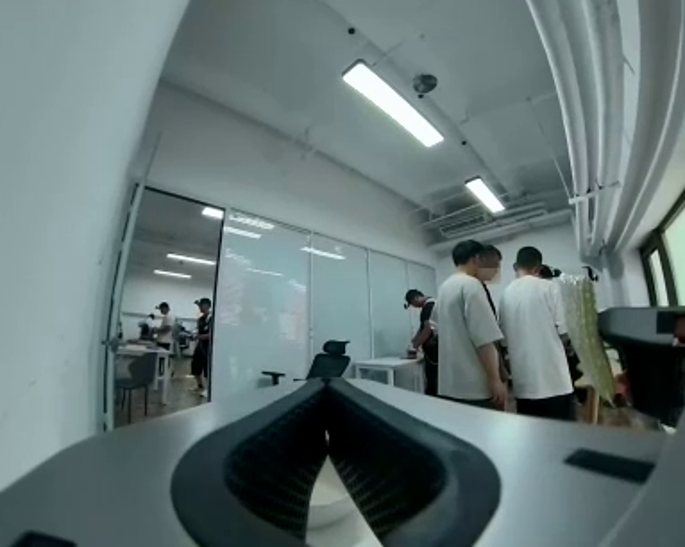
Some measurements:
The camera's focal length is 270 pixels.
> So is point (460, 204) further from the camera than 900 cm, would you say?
No
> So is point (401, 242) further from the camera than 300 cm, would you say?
Yes
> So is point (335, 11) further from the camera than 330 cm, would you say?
No
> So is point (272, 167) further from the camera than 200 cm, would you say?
Yes
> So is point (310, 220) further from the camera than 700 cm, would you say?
No
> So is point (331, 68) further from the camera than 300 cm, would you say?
No
